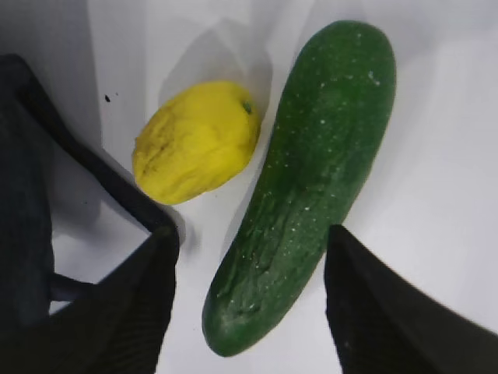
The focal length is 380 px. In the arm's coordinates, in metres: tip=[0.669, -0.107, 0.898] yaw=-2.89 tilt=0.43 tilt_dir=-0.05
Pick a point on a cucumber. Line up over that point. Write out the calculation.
Cucumber: at (338, 97)
Going straight down, the gripper lands at: (299, 190)
Offset right in the image ≈ 0.014 m
Offset up in the image ≈ 0.043 m
Image right, in the arm's axes = (cos(yaw), sin(yaw)) = (cos(-2.89), sin(-2.89)) = (-0.969, -0.249)
Image up, in the arm's axes = (-sin(yaw), cos(yaw)) = (0.249, -0.969)
Move = offset right · image right + offset up · image up = 0.014 · (-0.969, -0.249) + 0.043 · (0.249, -0.969) = (-0.003, -0.045) m
New position = tip + move = (0.669, -0.107) + (-0.003, -0.045) = (0.666, -0.152) m
Length of the move = √((-0.003)² + (-0.045)²) = 0.045 m
Lined up already (within 0.02 m)? 0.045 ≥ 0.02, so no
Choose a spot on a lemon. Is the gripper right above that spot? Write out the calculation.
Lemon: at (198, 142)
Going straight down, the gripper lands at: (299, 190)
Offset right in the image ≈ -0.055 m
Offset up in the image ≈ 0.017 m
Image right, in the arm's axes = (cos(yaw), sin(yaw)) = (cos(-2.89), sin(-2.89)) = (-0.969, -0.249)
Image up, in the arm's axes = (-sin(yaw), cos(yaw)) = (0.249, -0.969)
Move = offset right · image right + offset up · image up = -0.055 · (-0.969, -0.249) + 0.017 · (0.249, -0.969) = (0.058, -0.003) m
New position = tip + move = (0.669, -0.107) + (0.058, -0.003) = (0.727, -0.110) m
Length of the move = √(0.058² + (-0.003)²) = 0.058 m
Lined up (within 0.02 m)? 0.058 ≥ 0.02, so no
